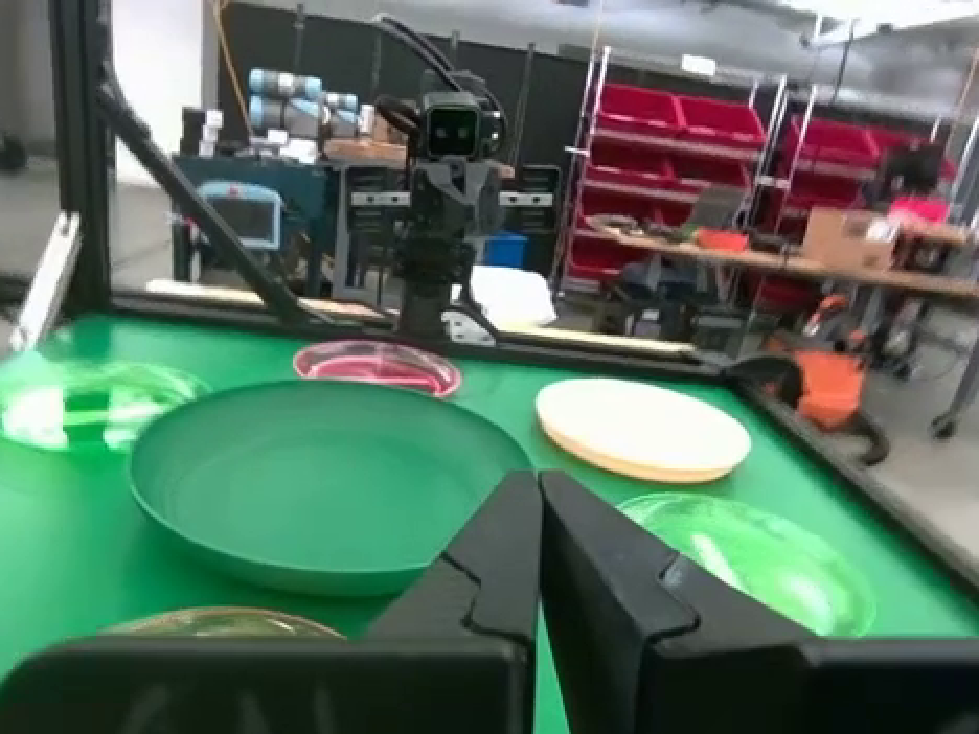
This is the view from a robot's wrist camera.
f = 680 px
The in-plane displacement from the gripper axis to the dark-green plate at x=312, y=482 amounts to 0.115 meters to the left and 0.166 meters down.
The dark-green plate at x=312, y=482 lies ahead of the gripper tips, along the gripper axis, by 0.302 meters.
